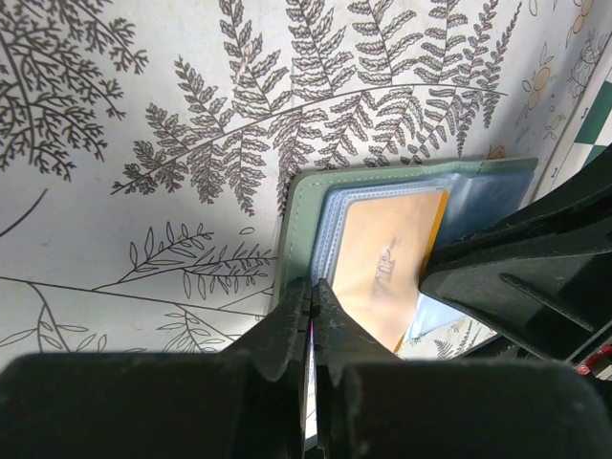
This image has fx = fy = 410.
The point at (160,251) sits 11.0 centimetres from the camera.
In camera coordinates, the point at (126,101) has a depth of 8.8 centimetres.
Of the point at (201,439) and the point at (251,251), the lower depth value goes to the point at (201,439).
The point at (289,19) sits 10.2 centimetres from the camera.
